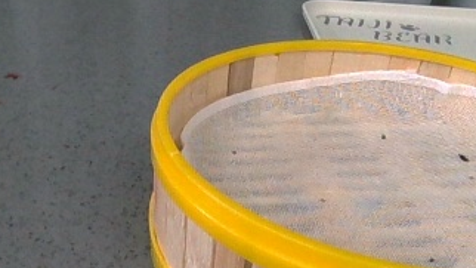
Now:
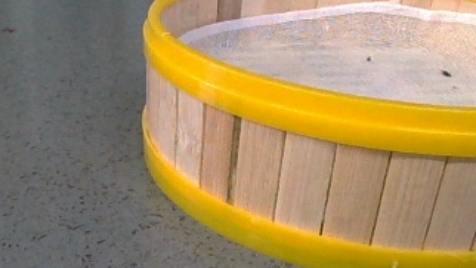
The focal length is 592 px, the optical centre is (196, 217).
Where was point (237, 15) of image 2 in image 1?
[248, 86]
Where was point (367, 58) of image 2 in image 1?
[382, 135]
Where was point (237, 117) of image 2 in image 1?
[248, 261]
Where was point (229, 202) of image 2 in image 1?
out of view
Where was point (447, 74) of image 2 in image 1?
[464, 159]
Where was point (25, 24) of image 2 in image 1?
[30, 67]
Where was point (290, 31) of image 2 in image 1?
[302, 101]
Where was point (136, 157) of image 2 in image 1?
[142, 253]
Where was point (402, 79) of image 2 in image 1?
[417, 163]
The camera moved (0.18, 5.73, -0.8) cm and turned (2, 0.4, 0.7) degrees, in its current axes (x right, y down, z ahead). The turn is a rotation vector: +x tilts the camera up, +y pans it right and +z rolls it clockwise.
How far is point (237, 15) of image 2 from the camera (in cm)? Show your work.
Same point in image 1: (248, 86)
Lens distortion: small
Without the rotation = (248, 86) rotated by (-2, -0.4, -0.7) degrees = (242, 107)
Disparity in y = 107 - 15 = 92 px
Pixels from centre = 107 - 217 = -110 px
Depth = (focal length × move down - pixels from centre × move ahead) / disparity = (592 × 5.73 - (-110) × (-0.8)) / 92 = (3392.16 - 88) / 92 = 3304.16 / 92 = 35.9 cm
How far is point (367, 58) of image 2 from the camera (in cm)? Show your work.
Same point in image 1: (382, 135)
Lens distortion: small
Without the rotation = (382, 135) rotated by (-2, -0.4, -0.7) degrees = (376, 154)
Disparity in y = 154 - 58 = 96 px
Pixels from centre = 154 - 217 = -63 px
Depth = (focal length × move down - pixels from centre × move ahead) / disparity = (592 × 5.73 - (-63) × (-0.8)) / 96 = (3392.16 - 50.4) / 96 = 3341.76 / 96 = 34.8 cm
